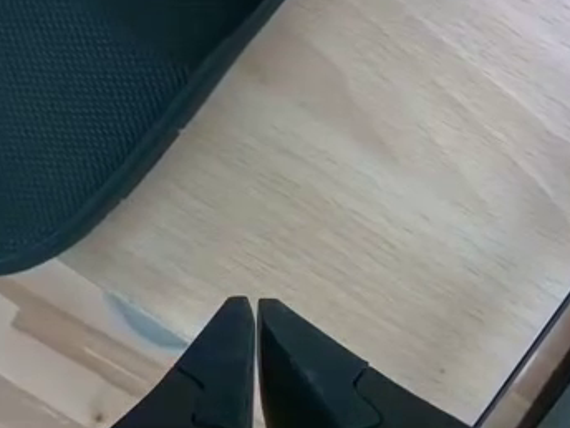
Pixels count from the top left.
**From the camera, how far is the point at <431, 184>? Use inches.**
6.5 inches

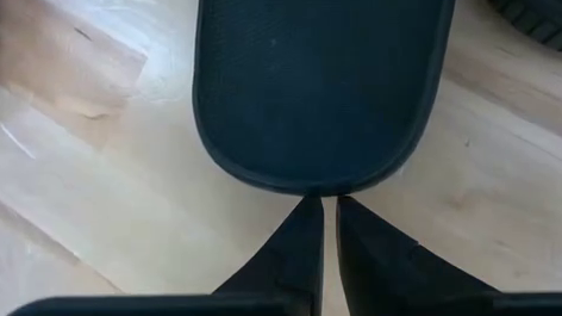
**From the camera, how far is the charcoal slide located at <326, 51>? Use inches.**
4.7 inches

